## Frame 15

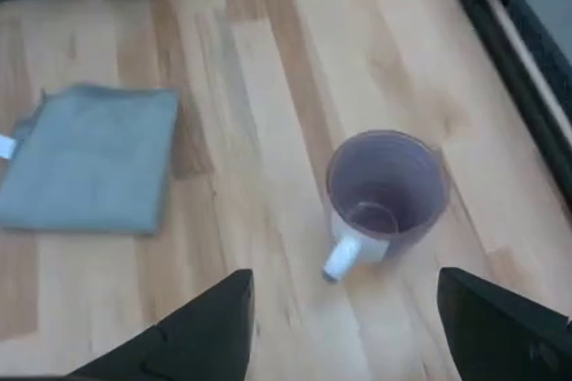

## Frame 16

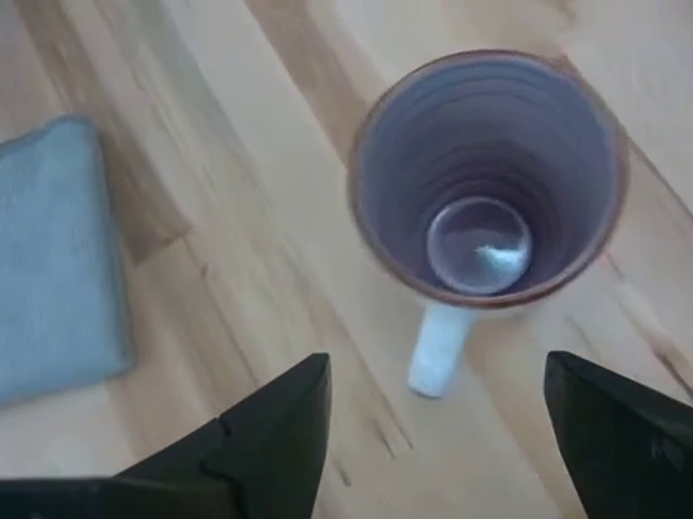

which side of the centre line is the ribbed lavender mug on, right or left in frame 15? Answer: right
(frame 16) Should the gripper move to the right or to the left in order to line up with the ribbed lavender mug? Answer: right
